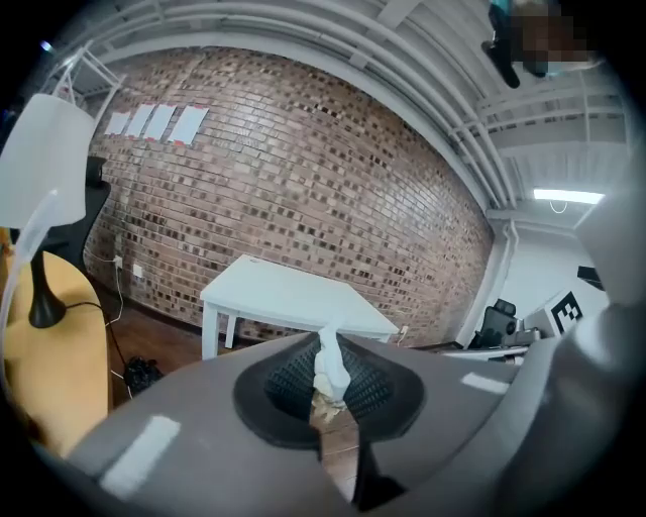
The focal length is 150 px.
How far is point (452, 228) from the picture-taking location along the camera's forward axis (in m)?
1.491

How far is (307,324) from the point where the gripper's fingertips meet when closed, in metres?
0.434

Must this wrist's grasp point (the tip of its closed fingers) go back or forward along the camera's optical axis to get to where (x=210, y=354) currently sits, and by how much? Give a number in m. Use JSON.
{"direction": "forward", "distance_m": 0.332}

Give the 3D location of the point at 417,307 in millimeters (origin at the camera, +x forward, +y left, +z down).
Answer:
(1532, -1064, 565)

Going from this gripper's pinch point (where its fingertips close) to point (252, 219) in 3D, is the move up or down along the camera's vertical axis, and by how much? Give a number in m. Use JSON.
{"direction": "up", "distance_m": 0.300}

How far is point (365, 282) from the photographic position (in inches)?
48.93

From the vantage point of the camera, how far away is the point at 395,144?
42.16 inches

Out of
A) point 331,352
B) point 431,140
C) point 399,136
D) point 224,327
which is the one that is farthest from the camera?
point 431,140

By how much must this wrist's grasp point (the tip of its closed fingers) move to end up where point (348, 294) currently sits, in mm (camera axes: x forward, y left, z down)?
(818, -146, 174)

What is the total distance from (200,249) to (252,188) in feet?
1.753

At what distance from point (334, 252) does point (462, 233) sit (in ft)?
6.030

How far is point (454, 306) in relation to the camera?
1862mm

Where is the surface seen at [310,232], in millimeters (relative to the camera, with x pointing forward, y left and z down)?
(1031, 94, -174)

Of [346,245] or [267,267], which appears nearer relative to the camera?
[267,267]

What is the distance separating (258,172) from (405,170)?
1.196m

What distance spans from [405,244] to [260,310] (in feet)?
4.275

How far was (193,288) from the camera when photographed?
2.851 ft

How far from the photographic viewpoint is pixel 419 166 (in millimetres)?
1182

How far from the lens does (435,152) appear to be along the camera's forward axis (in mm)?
1214

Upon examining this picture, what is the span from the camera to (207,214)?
81.4 cm

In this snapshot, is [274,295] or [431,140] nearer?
[274,295]

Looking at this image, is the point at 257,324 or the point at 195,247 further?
the point at 257,324

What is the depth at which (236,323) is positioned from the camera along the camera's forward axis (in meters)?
1.011

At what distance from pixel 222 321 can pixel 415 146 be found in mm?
2248

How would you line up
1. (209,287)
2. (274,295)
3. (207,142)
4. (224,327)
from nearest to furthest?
1. (209,287)
2. (274,295)
3. (207,142)
4. (224,327)

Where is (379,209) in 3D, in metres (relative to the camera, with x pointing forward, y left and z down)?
(1.147, -0.440, -0.389)

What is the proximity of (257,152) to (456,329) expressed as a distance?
3.710m
